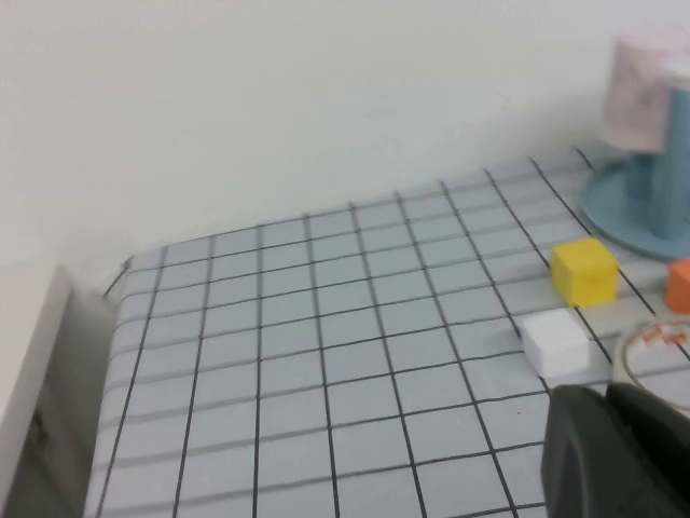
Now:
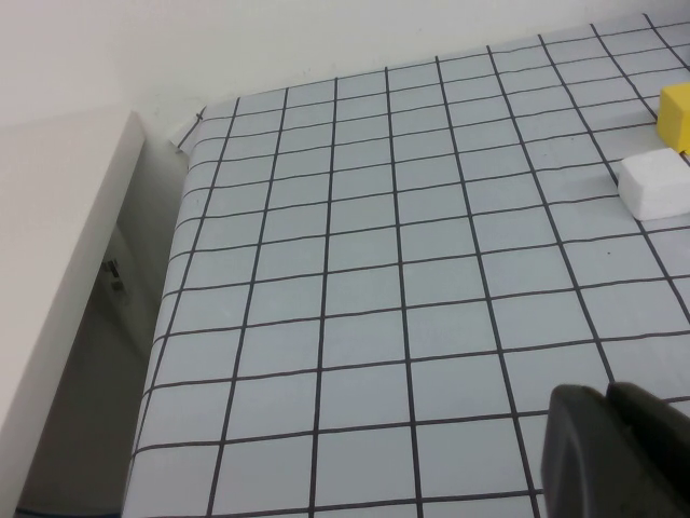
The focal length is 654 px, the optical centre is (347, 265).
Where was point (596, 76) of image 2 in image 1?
[495, 223]
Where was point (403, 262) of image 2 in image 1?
[332, 427]
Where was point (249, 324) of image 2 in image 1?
[184, 506]
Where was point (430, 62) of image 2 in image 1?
[345, 208]
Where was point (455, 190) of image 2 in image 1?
[377, 346]
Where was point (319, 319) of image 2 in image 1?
[254, 497]
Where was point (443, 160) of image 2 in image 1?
[364, 313]
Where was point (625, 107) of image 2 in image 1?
[523, 258]
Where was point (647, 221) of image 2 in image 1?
[549, 379]
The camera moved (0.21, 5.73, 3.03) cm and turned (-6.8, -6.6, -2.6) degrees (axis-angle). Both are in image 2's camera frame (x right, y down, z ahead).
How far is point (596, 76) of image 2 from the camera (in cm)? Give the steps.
In image 1: (495, 223)
Lens distortion: small
With the camera's turn undone = (495, 223) rotated by (6.8, 6.6, 2.6) degrees = (583, 150)
Shift in y = 150 - 76 = 74 px
Pixels from centre = 150 - 265 = -115 px
Depth = (focal length × move down - pixels from centre × move ahead) / shift = (654 × 5.73 - (-115) × 3.03) / 74 = (3747.42 - (-348.45)) / 74 = 4095.87 / 74 = 55.3 cm
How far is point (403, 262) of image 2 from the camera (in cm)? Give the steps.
In image 1: (332, 427)
Lens distortion: small
With the camera's turn undone = (332, 427) rotated by (6.8, 6.6, 2.6) degrees = (402, 348)
Shift in y = 348 - 262 = 86 px
Pixels from centre = 348 - 265 = 83 px
Depth = (focal length × move down - pixels from centre × move ahead) / shift = (654 × 5.73 - 83 × 3.03) / 86 = (3747.42 - 251.49) / 86 = 3495.93 / 86 = 40.7 cm
